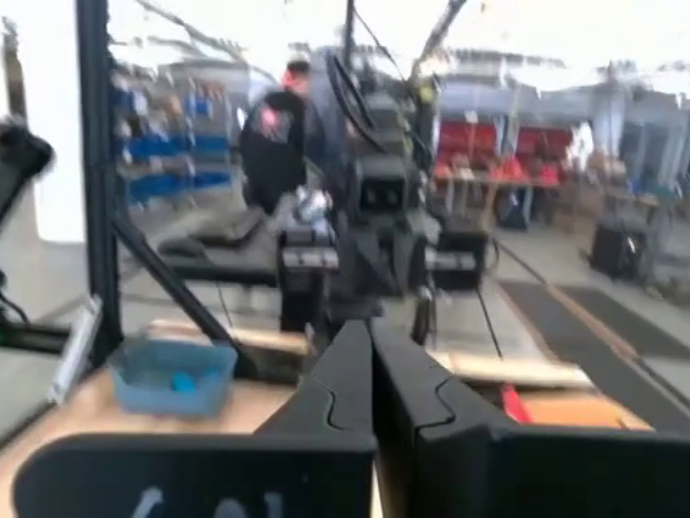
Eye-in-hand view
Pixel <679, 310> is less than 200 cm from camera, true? No
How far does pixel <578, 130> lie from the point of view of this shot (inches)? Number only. 189.9
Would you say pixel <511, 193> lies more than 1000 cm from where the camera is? No
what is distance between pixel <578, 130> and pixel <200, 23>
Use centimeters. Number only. 382.1
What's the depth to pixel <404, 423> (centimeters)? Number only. 7.1
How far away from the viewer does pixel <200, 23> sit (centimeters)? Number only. 415.4
